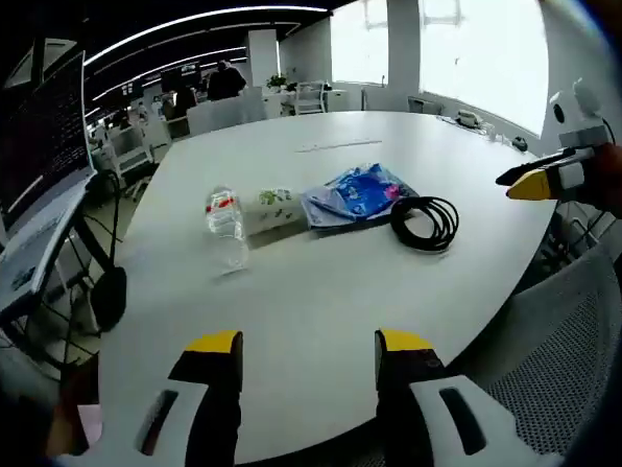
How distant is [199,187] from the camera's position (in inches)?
17.53

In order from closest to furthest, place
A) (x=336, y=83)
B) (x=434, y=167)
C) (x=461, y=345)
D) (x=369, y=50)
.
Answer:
(x=461, y=345) → (x=434, y=167) → (x=369, y=50) → (x=336, y=83)

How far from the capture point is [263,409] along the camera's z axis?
0.138m

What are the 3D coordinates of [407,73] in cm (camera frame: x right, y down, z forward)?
(137.5, -227.5, 230.3)

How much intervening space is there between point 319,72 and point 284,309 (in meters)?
5.380

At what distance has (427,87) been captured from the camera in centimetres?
216.5

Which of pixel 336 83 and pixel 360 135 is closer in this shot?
pixel 360 135

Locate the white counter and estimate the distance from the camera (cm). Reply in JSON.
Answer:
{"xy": [313, 290], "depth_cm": 23.6}

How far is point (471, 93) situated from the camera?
5.392 ft

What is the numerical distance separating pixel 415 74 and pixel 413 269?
3.236 metres

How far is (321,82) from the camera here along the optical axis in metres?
2.992

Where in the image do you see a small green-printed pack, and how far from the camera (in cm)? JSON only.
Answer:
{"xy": [271, 209], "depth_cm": 27.8}

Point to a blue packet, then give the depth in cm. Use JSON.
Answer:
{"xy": [357, 194], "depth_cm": 34.9}

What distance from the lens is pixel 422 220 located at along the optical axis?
1.060 ft

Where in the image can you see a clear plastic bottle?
(225, 226)

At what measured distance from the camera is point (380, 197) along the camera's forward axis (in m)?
0.351

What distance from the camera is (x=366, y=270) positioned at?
256 millimetres

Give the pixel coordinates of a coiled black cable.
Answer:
(425, 220)

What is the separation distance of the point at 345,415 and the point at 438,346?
4.41 inches

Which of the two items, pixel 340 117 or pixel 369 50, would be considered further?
pixel 369 50

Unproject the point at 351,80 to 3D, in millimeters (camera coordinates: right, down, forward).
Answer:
(782, -2954, 3484)

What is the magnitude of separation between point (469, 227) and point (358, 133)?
1.851 ft
